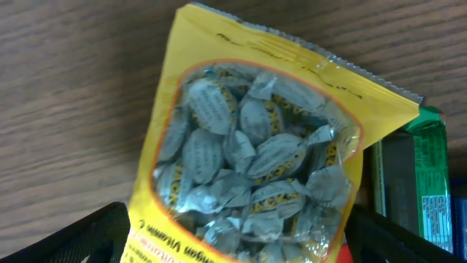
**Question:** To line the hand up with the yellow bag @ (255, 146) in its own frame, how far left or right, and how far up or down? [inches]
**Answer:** The sideways and vertical offset from the gripper's axis to the yellow bag @ (255, 146) is 0.4 inches to the right and 0.9 inches up.

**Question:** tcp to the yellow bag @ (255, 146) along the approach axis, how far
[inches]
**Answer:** Projected onto the approach axis, the distance from the fingertips to the yellow bag @ (255, 146) comes to 0.6 inches.

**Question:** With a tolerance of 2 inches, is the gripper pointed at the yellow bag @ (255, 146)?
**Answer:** Yes

